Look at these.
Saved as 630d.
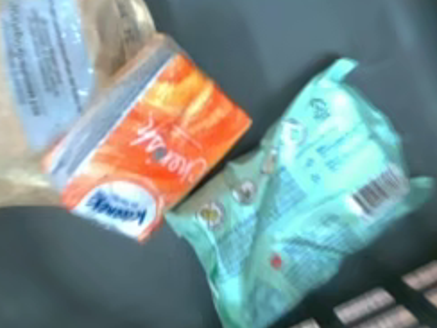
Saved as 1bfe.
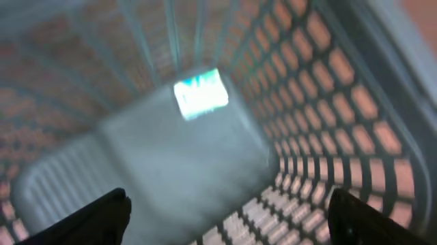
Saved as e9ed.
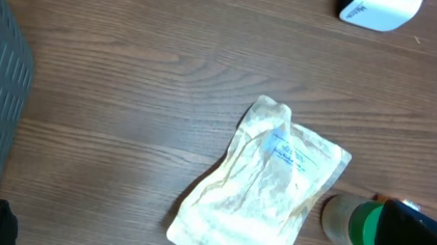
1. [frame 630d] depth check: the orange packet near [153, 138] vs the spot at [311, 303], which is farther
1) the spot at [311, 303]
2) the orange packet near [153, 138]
1
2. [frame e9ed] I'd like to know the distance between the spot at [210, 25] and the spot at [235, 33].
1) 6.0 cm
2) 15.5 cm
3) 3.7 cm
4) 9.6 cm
3
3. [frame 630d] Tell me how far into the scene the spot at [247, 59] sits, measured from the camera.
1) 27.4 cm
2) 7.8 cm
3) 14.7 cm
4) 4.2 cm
1
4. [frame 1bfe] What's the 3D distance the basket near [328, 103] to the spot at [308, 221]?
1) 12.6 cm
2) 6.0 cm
1
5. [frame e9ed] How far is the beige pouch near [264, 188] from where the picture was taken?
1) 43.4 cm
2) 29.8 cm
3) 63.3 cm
1
